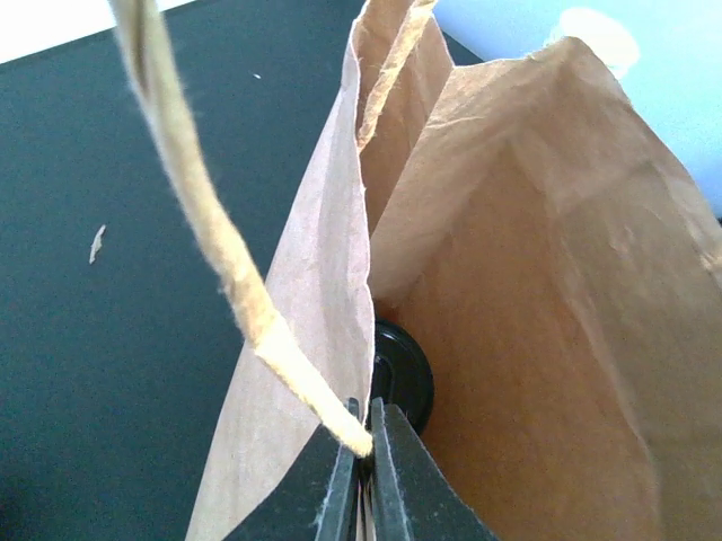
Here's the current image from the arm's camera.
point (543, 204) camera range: 18.9 centimeters
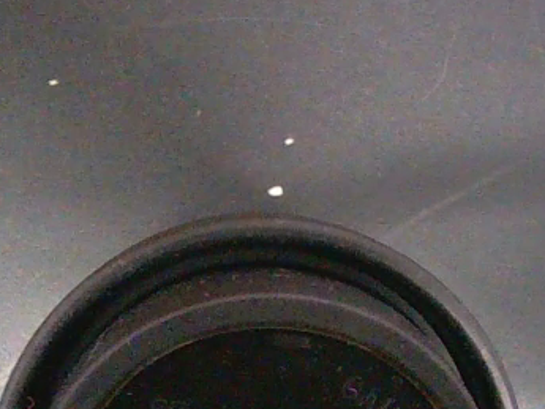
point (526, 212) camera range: 22.8 centimeters
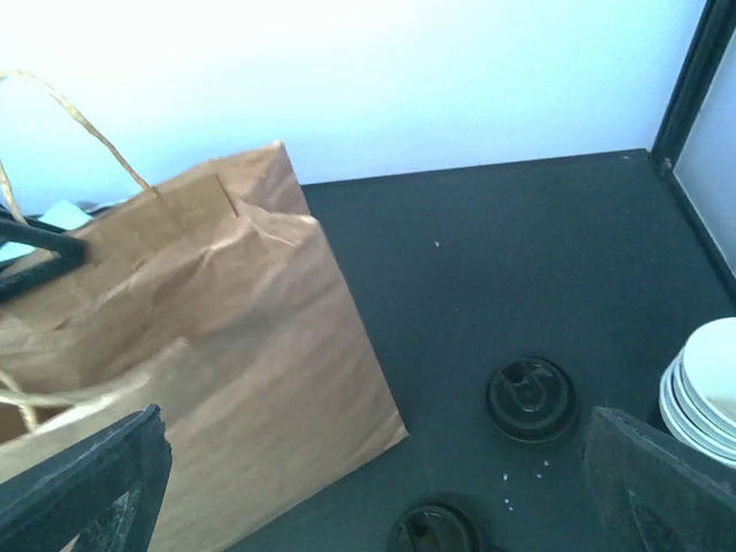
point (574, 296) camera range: 52.9 centimeters
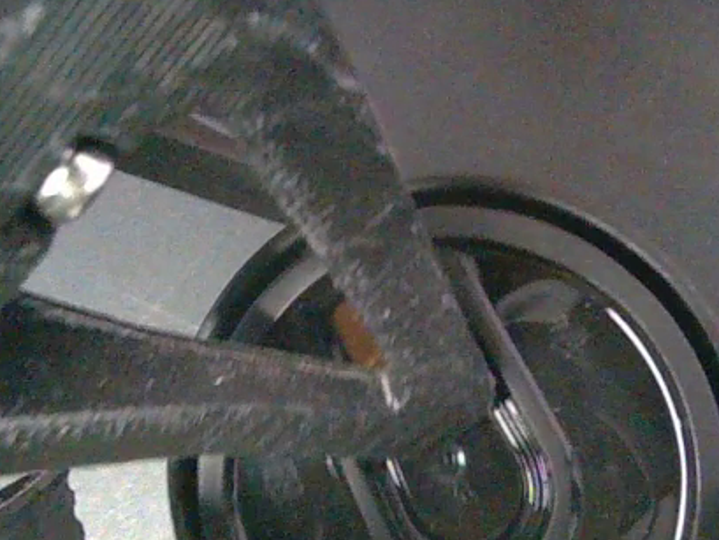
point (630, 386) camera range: 10.0 centimeters
